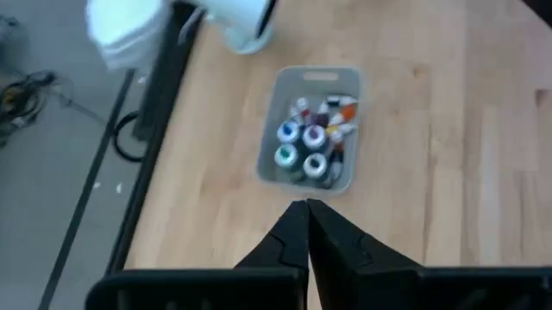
camera distance: the point at column 461, row 41 less than the point at column 123, row 158?

Yes

Give me the range from the camera to the point at column 332, row 106.

48.9 cm

the point at column 501, row 228 vs the large white cylinder located at column 246, row 17, which is further away

The large white cylinder located at column 246, row 17

